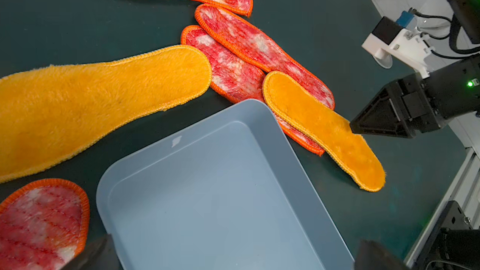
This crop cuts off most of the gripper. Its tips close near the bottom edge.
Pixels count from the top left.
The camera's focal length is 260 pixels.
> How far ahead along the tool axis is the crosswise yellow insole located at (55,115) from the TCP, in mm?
127 millimeters forward.
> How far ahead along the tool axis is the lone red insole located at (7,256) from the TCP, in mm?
49 millimeters forward.
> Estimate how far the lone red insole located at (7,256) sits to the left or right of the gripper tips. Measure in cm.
Estimate: 15 centimeters to the left.
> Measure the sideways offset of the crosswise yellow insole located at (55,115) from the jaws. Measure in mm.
Looks like 153 millimeters to the left.
